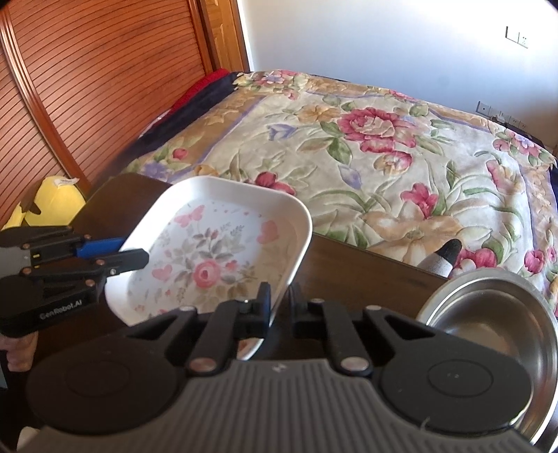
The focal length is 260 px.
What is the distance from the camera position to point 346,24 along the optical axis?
122.9cm

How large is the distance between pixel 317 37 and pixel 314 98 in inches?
37.61

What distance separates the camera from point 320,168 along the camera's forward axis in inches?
25.40

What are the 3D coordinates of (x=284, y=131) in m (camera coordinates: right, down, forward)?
(0.008, -0.297, 0.750)

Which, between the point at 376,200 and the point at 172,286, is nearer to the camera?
the point at 172,286

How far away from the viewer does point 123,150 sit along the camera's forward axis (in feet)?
2.34

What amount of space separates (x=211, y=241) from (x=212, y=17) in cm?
190.5

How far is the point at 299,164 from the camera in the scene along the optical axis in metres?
0.66

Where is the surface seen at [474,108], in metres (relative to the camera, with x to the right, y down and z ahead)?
(1.257, -0.788, 1.195)

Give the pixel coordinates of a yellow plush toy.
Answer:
(52, 199)

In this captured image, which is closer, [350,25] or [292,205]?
[292,205]

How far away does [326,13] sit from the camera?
121.4 centimetres

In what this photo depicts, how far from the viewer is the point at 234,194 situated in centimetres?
20.2

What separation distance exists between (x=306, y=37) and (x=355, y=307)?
1870 mm

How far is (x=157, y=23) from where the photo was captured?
1.958ft

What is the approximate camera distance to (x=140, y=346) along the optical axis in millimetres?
56

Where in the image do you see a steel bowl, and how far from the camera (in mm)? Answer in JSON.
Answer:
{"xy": [488, 314], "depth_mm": 119}

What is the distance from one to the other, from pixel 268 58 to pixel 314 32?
0.45 metres

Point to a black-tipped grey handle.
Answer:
(443, 258)

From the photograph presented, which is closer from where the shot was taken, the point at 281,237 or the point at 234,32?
the point at 281,237
